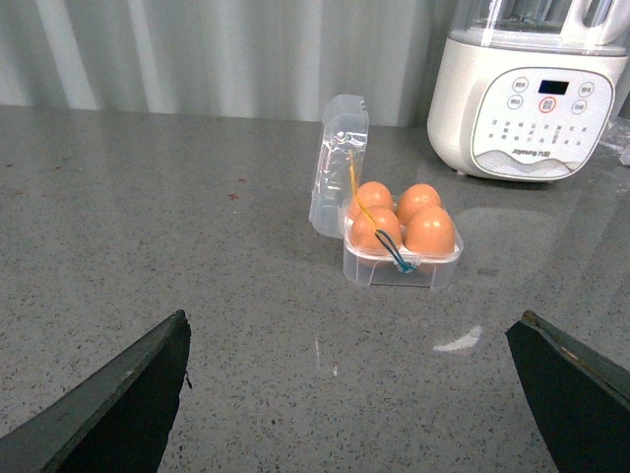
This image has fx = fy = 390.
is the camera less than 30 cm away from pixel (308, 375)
yes
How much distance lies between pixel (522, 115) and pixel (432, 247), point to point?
approx 0.258 m
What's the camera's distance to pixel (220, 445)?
It's roughly 0.209 m from the lens.
